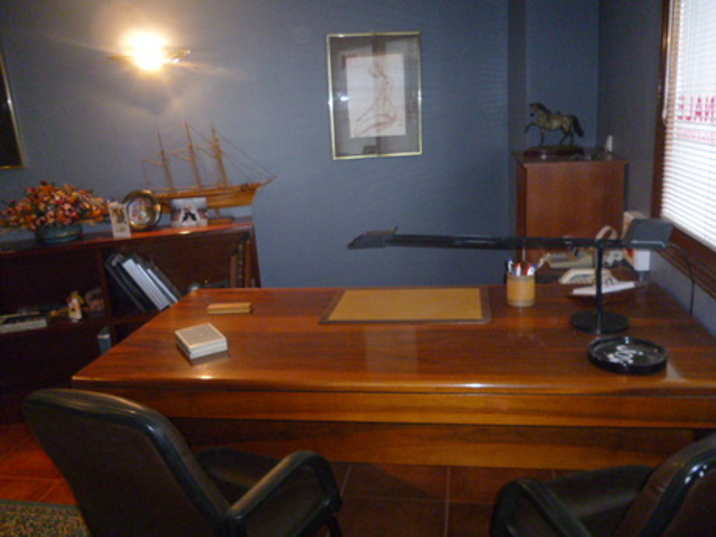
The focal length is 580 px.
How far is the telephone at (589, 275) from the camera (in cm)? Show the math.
Edge pixels: (558, 280), (617, 280)
Physical span across the line of sight: about 24.2 cm
Apparent span = 617 - 558 = 59 px
Distance from the camera = focal length * physical span / apparent span = 580 * 24.2 / 59 = 237.9 cm
